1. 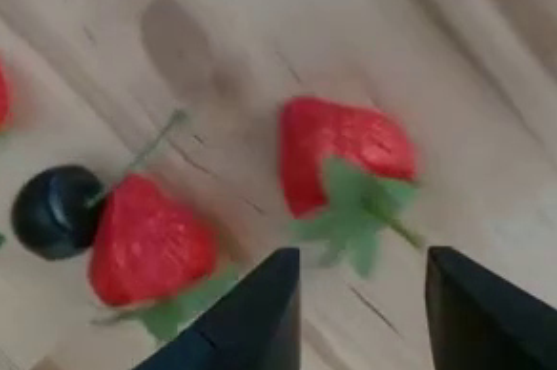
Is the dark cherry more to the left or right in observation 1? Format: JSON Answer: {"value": "left"}
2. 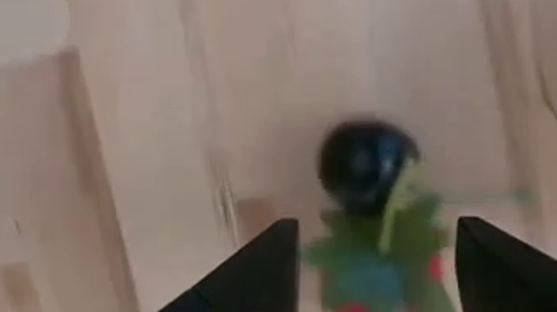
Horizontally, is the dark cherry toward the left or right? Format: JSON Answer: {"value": "right"}
